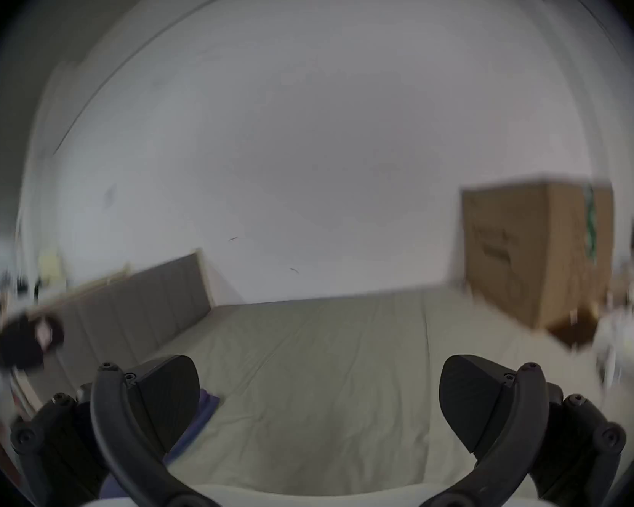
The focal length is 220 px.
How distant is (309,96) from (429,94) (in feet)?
2.046

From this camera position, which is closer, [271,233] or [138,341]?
[138,341]

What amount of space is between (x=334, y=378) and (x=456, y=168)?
1.074 meters

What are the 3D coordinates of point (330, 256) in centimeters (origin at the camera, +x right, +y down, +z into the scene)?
(6.7, 1.4, 110.0)

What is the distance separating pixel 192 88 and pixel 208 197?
832 mm

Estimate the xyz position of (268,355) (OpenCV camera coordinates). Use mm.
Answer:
(-172, 357, 692)

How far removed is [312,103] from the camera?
0.944 m

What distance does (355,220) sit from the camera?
104.1 centimetres

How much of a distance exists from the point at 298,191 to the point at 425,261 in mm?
738

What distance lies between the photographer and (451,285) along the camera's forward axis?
864 millimetres

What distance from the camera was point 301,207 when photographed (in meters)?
1.074

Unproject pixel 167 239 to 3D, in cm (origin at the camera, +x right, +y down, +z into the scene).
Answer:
(-103.1, -10.3, 126.4)

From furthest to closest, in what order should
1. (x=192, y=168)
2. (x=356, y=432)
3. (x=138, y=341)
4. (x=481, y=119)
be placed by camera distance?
(x=192, y=168), (x=481, y=119), (x=138, y=341), (x=356, y=432)

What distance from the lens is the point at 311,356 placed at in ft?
2.102

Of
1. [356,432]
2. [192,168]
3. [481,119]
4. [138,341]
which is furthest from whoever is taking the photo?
[192,168]

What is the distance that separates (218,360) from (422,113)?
1.436 metres

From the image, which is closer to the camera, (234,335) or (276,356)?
(276,356)

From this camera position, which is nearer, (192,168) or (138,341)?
(138,341)

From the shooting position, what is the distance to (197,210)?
118.1cm

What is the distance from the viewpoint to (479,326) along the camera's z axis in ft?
1.731

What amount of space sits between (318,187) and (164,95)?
1.452 metres

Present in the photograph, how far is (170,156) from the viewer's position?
114.5cm

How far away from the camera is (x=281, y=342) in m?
0.771
